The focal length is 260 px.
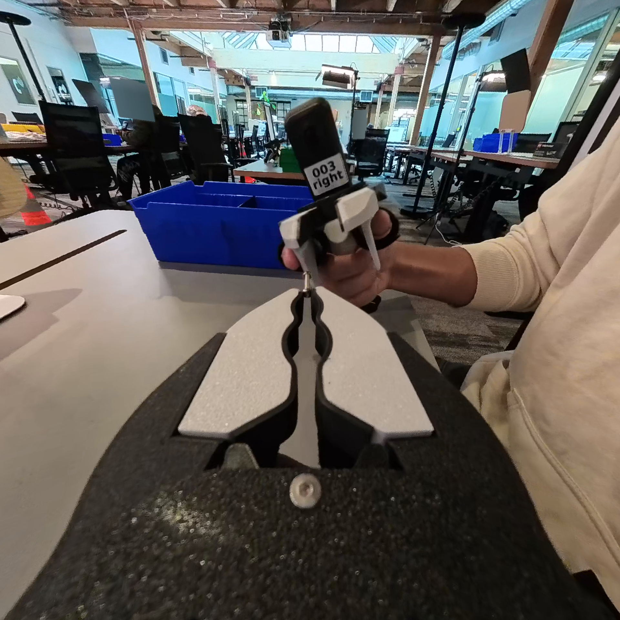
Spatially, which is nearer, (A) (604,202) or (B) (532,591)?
(B) (532,591)

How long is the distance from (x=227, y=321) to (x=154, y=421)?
0.883ft

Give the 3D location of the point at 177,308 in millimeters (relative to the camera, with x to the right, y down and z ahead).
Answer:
(-176, -2, 346)

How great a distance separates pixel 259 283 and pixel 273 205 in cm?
24.8

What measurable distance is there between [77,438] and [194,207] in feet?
1.041

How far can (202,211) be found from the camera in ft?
1.290

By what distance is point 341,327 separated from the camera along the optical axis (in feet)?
0.318

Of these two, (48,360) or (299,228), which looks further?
(48,360)

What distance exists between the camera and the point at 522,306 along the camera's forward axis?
37.0 centimetres

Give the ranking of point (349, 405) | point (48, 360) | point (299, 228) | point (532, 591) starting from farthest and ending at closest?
1. point (48, 360)
2. point (299, 228)
3. point (349, 405)
4. point (532, 591)

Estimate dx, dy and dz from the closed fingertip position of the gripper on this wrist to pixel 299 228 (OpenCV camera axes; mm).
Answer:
(-5, -43, 23)

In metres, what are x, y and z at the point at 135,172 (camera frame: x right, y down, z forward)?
(-2.162, -1.709, 3.227)

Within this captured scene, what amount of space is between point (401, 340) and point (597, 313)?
0.961 ft

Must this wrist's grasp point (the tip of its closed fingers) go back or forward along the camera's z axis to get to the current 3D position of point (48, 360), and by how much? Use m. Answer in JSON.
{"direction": "forward", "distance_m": 0.119}

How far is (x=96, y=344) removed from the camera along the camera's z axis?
283mm

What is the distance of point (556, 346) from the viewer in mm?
285

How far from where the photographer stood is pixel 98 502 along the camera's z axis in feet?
0.166

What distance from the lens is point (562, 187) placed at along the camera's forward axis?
0.335m

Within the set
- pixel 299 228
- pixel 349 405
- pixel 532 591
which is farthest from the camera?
pixel 299 228

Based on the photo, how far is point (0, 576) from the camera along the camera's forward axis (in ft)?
0.449

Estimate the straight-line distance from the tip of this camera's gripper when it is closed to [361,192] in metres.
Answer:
0.087

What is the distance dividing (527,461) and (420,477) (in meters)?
0.333

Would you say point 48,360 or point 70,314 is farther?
point 70,314

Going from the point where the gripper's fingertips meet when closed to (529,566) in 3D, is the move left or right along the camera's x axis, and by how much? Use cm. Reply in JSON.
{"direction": "right", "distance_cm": 3.7}

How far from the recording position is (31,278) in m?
0.396

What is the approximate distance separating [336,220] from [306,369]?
0.503ft

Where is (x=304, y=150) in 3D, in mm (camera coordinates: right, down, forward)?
(-6, -154, 252)
